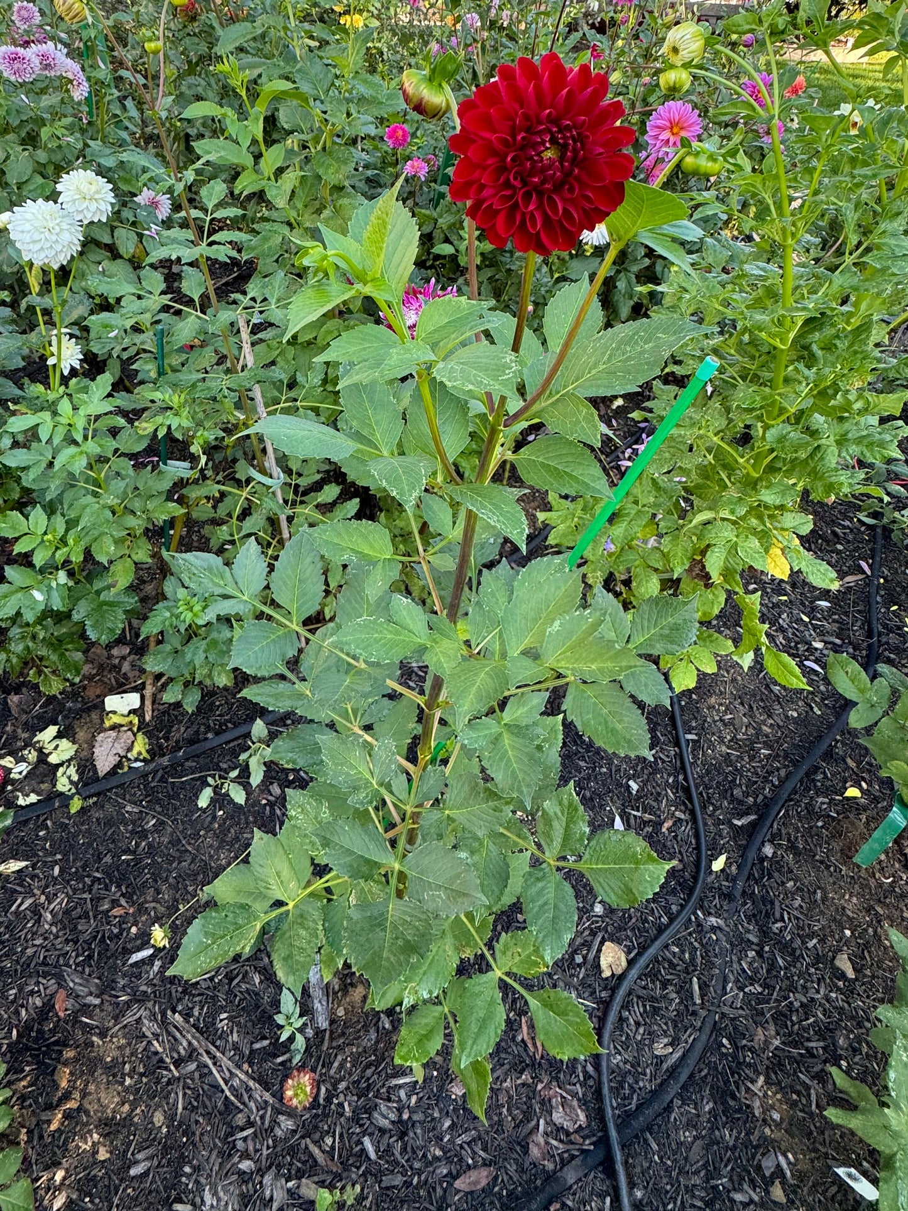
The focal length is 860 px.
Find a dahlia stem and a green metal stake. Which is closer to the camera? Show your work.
Dahlia stem: pixel (567, 340), depth: about 52.3 cm
Green metal stake: pixel (164, 433), depth: about 124.0 cm
Compare the depths: 52.3 < 124.0
Answer: dahlia stem
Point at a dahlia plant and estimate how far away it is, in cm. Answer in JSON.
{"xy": [482, 635], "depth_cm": 71.1}
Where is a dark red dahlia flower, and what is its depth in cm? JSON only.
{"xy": [541, 155], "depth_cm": 46.3}
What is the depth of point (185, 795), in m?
1.249
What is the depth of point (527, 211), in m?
0.472
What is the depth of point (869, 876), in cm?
128.2
